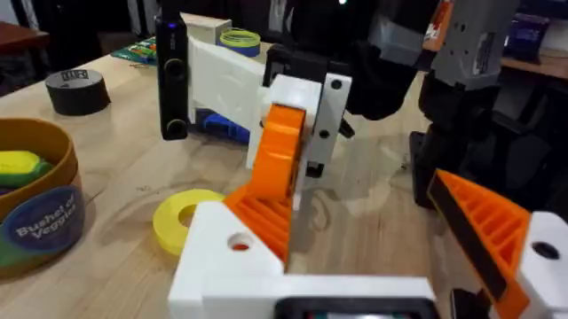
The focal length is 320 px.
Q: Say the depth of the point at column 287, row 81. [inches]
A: About 8.7 in.
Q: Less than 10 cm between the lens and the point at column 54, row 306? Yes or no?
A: no
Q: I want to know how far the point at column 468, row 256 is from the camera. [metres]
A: Its depth is about 0.160 m.
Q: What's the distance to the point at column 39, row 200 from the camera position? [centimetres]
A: It's roughly 26.8 cm from the lens.
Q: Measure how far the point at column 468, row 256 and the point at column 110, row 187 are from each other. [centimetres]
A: Around 39.2 cm, point to point.
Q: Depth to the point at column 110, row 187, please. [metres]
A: 0.404 m.
